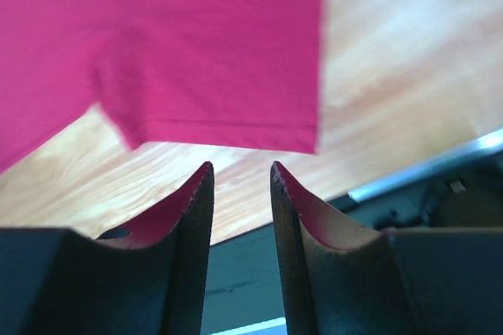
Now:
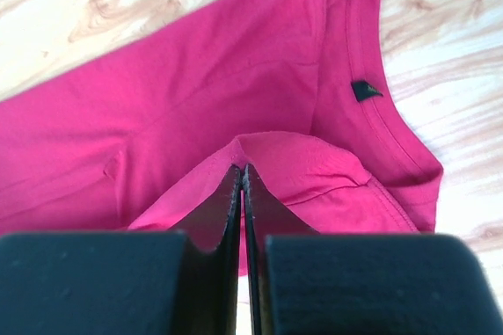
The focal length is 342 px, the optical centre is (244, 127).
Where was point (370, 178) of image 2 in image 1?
out of view
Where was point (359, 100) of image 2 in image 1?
out of view
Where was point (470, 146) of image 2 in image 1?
out of view
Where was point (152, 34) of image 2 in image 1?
out of view
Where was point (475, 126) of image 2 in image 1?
out of view
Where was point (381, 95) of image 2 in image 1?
out of view
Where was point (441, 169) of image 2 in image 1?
out of view
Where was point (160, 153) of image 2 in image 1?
out of view
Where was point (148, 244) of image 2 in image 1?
on the gripper
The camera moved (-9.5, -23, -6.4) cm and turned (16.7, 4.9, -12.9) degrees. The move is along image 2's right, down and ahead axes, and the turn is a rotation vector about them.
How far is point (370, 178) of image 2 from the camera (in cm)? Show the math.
Match in image 1: out of view, so can't triangulate
Depth ≈ 25.7 cm
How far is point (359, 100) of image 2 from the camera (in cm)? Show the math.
Match in image 1: out of view, so can't triangulate
Depth ≈ 26.0 cm
